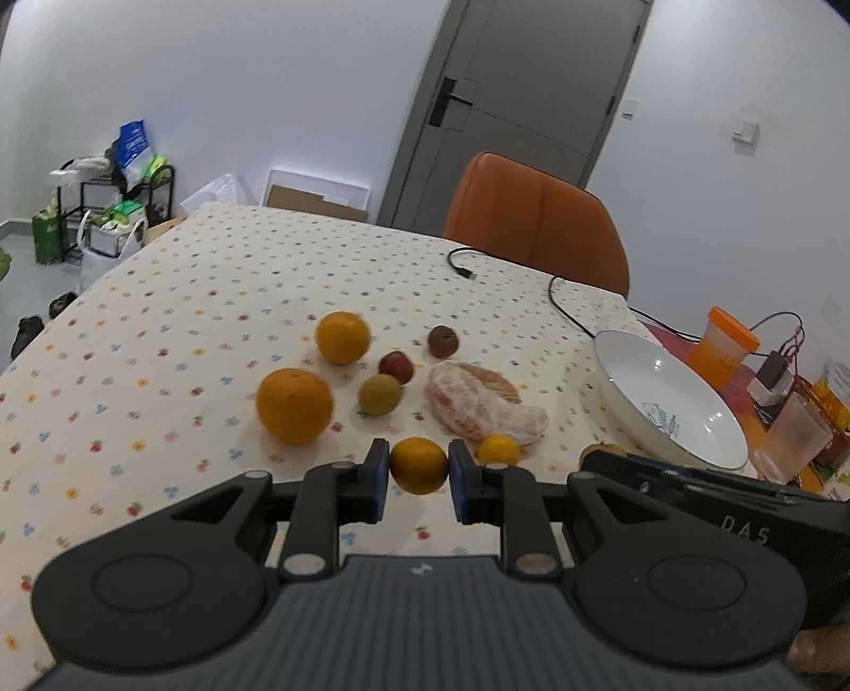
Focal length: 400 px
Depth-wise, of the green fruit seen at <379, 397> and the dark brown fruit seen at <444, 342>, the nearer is the green fruit.
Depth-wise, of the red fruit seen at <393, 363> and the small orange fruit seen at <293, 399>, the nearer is the small orange fruit.
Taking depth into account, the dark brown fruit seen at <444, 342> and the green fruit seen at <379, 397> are 10 centimetres apart.
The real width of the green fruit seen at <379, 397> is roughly 3 centimetres.
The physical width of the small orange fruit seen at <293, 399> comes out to 4 centimetres.
